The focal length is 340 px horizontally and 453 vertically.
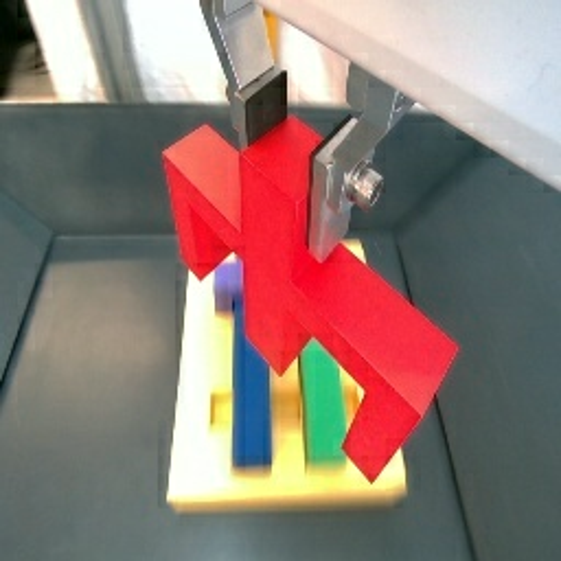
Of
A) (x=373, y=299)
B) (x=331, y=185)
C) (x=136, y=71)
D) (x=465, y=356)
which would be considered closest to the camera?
(x=331, y=185)

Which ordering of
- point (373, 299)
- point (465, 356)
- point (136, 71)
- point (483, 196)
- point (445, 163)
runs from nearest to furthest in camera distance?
point (373, 299) < point (465, 356) < point (483, 196) < point (445, 163) < point (136, 71)

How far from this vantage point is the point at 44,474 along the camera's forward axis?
37.2cm

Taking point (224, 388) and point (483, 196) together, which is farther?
point (483, 196)

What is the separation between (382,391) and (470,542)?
0.331 meters

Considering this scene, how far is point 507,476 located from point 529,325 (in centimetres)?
12.2

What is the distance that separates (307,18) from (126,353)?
16.85 inches

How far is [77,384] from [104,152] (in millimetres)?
229

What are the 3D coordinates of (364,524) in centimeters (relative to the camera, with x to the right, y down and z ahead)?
(9.7, 19.6, 36.3)

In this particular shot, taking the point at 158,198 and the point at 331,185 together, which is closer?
the point at 331,185

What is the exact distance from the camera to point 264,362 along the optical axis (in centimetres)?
35.3

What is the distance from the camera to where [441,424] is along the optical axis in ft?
1.357

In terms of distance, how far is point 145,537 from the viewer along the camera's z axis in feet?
1.147

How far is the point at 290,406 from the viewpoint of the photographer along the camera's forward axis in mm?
375

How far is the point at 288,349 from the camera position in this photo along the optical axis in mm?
189

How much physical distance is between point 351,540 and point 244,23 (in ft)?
1.220

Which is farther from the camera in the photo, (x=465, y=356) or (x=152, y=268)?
(x=152, y=268)

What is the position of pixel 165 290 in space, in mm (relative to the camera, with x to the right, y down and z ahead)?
(-155, 11, 486)

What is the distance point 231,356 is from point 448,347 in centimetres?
28.0

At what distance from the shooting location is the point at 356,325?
13.9cm

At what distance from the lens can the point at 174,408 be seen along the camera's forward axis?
0.411 m

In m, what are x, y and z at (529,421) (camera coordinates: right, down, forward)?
(0.259, 0.108, 0.344)

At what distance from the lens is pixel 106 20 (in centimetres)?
43.2
